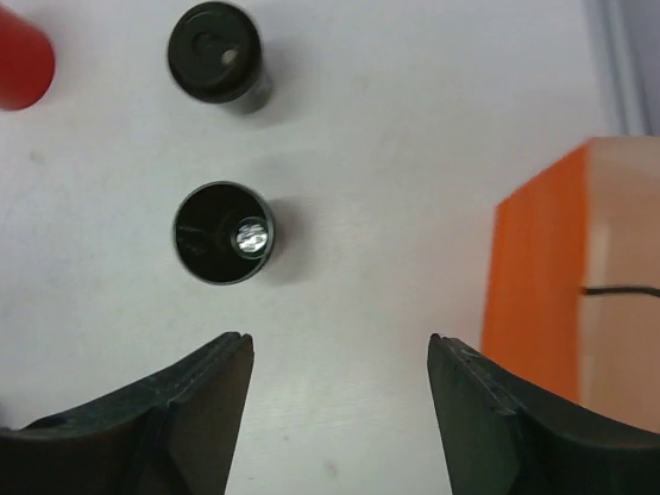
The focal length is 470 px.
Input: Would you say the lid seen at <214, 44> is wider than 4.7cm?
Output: Yes
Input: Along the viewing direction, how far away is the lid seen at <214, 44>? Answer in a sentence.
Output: I'd estimate 38.7cm.
